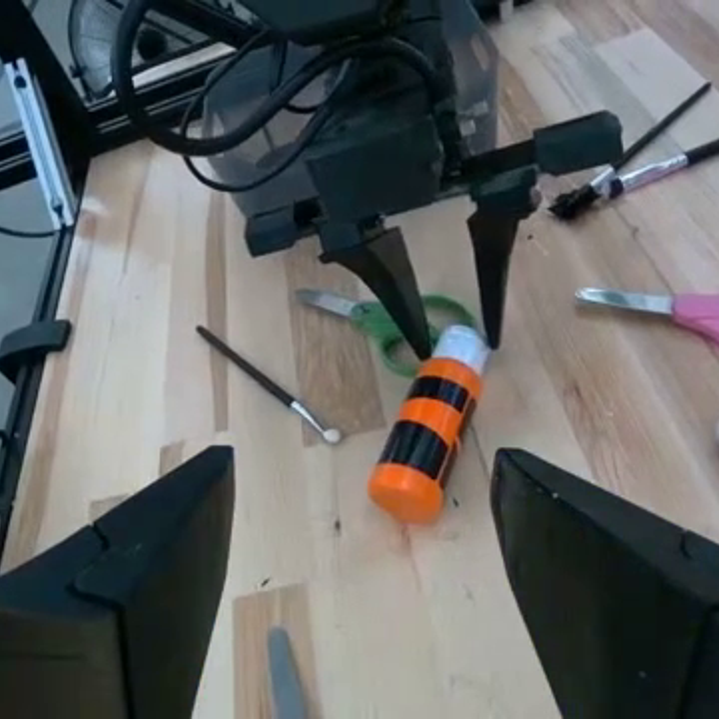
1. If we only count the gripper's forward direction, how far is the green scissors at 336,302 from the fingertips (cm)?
30.3
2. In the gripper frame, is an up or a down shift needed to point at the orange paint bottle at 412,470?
down
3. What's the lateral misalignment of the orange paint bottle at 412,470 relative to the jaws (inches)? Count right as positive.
+1.5
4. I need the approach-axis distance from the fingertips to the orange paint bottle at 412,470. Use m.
0.161
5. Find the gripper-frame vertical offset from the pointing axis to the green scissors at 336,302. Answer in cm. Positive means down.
+5.3
